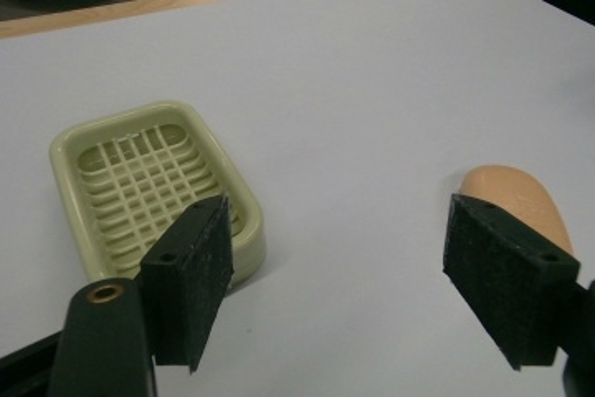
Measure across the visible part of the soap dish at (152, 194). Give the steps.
Physical size ≈ 8.5 cm
Opposite edges: (72, 230), (243, 181)
Apparent size = sqrt((243 - 72)^2 + (230 - 181)^2) = 178 px
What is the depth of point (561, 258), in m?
0.068
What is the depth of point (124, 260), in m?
0.176
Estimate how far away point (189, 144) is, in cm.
22.8
